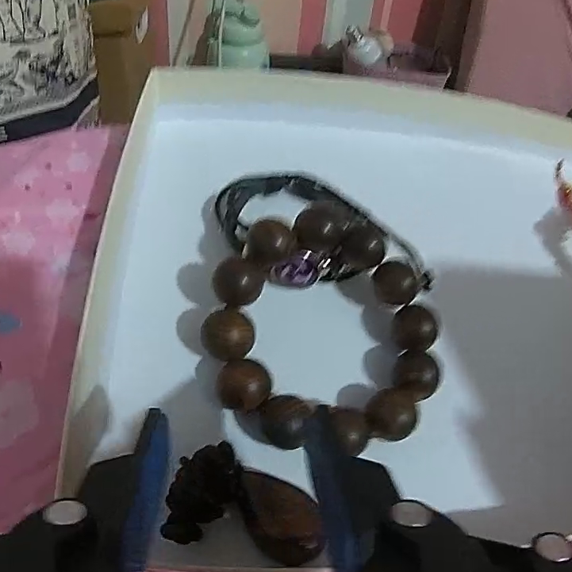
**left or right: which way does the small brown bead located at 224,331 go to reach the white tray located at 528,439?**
right

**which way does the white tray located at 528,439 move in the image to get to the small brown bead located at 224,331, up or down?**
up

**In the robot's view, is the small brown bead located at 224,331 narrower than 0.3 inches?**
No.

